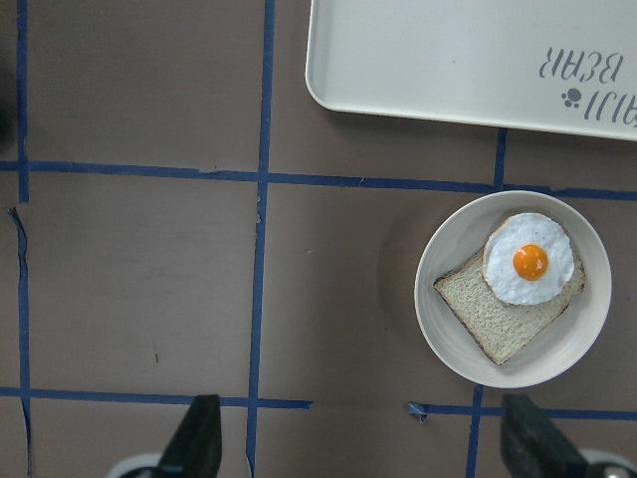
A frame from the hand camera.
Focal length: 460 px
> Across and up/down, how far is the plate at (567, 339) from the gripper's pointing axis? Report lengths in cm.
right by 24.4; down by 7.8
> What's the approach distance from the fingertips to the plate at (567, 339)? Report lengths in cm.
31.1
